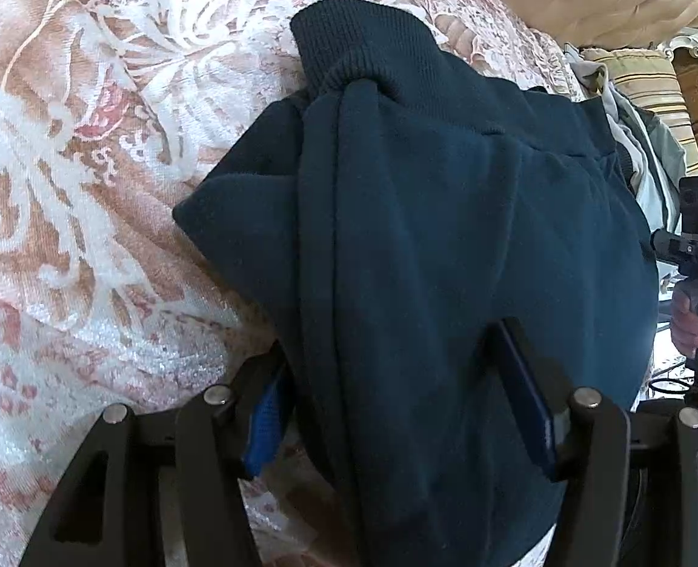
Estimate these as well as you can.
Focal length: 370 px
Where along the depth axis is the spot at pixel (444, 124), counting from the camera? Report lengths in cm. 13.7 cm
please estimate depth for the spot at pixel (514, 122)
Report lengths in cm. 17.0 cm
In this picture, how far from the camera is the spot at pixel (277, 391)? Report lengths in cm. 9.5 cm
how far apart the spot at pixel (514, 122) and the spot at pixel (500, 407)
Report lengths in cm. 14.4 cm
